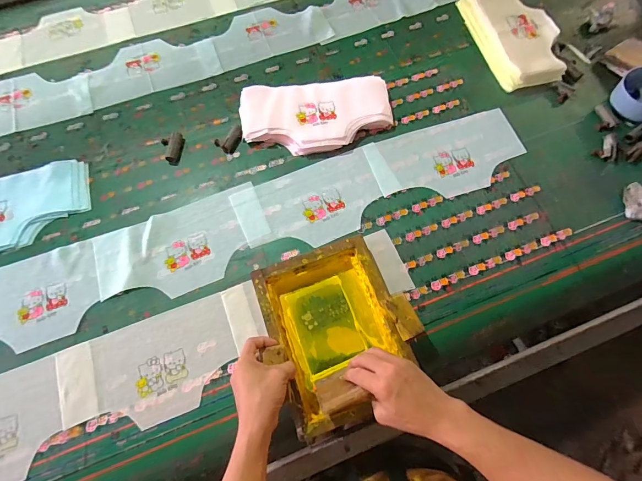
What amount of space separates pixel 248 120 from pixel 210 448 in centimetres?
59.5

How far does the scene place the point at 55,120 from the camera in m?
0.758

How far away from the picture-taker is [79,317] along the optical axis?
1.890ft

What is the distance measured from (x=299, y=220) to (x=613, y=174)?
2.118ft

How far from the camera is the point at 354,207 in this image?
2.153ft

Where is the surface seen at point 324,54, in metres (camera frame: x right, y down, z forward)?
(0.009, -0.451, 0.814)

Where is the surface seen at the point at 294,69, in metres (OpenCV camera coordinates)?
(-0.062, -0.406, 0.796)

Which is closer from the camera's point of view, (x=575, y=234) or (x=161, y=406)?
(x=161, y=406)

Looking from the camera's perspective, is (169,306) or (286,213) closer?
(169,306)

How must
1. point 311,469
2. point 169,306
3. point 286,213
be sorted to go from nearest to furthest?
point 311,469, point 169,306, point 286,213

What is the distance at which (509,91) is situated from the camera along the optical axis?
2.434 feet

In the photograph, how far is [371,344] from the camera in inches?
22.09

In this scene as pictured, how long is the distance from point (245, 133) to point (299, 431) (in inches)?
22.06

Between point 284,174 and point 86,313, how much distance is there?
1.439ft

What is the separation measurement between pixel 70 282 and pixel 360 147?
0.612 metres

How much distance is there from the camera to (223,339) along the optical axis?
0.566m

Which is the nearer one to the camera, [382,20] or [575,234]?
[575,234]

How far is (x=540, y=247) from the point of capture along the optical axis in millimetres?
624

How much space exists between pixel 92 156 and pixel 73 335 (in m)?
0.379

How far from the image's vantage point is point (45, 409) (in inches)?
20.52

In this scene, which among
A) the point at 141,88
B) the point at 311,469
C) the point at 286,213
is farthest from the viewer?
the point at 141,88

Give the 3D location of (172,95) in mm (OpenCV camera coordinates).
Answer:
(-343, -334, 771)

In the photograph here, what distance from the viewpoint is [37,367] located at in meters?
0.540
